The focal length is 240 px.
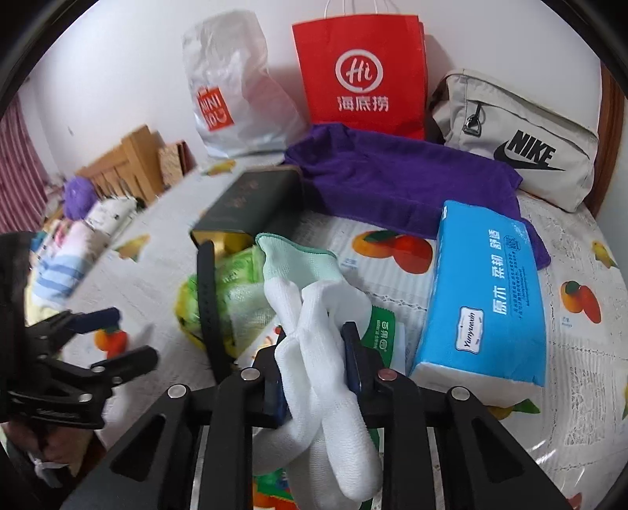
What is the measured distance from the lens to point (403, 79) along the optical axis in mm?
298

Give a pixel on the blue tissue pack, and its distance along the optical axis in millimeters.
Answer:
(483,305), 117 millimeters

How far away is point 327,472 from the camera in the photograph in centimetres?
5.8

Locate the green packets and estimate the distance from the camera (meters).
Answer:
(231, 290), 0.157 meters

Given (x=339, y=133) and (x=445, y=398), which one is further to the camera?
(x=339, y=133)

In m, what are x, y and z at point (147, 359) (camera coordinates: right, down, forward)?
(-0.115, 0.062, 0.123)

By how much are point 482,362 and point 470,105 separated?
1.314ft

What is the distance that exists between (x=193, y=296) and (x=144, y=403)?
117 mm

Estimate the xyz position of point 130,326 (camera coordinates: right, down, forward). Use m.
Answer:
(-0.214, 0.068, 0.207)

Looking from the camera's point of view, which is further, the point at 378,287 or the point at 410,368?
the point at 378,287

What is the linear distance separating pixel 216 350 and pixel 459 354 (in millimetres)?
147

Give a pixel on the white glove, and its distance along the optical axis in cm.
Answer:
[314,314], 10.3 cm

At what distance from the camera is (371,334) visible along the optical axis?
16.2 cm

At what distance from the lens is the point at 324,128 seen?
0.405 meters

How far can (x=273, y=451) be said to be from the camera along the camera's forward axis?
0.205ft

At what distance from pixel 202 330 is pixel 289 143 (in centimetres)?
41.8

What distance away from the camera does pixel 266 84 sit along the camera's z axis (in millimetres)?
355

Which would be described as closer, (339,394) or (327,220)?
(339,394)

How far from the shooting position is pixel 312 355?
0.285 ft

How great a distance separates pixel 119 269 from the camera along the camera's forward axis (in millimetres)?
279
